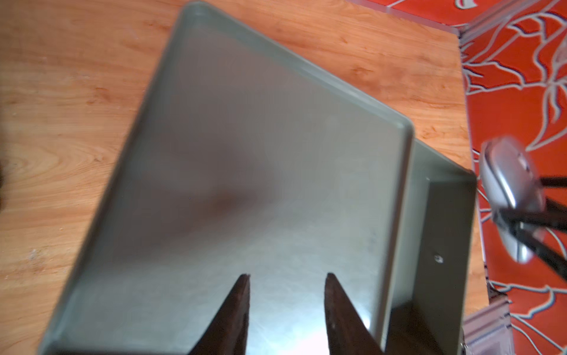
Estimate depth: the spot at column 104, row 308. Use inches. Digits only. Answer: 4.0
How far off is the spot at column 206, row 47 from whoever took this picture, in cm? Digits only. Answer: 12.8
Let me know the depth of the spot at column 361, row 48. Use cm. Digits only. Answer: 44.8
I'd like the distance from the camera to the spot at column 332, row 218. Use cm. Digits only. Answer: 15.1
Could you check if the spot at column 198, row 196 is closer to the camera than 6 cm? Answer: No
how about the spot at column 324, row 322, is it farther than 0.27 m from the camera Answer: No
